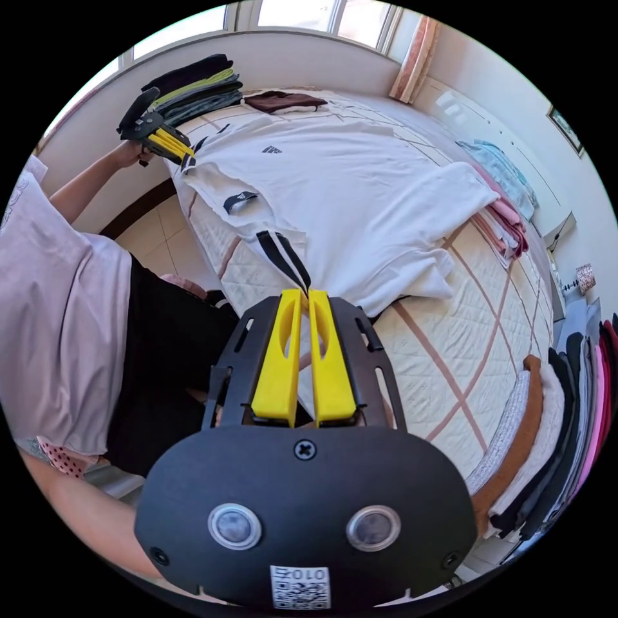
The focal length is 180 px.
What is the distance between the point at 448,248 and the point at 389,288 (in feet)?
0.802

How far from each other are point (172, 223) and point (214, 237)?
4.510ft

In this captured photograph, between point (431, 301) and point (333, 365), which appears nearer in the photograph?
point (333, 365)

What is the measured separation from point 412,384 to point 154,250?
172.3cm

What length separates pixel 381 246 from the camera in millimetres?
277

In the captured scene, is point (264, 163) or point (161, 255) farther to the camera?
point (161, 255)

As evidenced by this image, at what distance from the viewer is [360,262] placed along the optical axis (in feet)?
0.879

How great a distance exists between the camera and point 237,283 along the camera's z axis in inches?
11.84

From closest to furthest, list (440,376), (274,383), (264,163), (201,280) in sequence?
(274,383), (440,376), (264,163), (201,280)

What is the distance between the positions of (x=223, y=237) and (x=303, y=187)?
0.189m

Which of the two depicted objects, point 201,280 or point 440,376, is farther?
point 201,280

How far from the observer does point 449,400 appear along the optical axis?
232 mm

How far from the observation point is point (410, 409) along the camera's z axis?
22.9 cm

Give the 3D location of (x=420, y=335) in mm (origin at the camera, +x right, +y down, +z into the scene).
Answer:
(178, 30, 256)

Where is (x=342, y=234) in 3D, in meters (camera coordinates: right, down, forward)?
(0.057, -0.142, 0.289)

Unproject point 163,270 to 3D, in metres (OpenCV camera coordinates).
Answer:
(-1.052, -0.334, 1.016)

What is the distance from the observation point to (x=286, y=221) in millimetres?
287

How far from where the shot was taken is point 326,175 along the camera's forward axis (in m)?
0.329

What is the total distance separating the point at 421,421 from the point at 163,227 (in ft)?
6.196

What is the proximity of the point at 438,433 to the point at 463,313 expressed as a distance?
0.741ft

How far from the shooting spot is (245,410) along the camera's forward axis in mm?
60

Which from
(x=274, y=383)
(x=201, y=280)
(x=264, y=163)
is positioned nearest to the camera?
(x=274, y=383)

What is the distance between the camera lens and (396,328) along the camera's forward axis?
25.7 cm
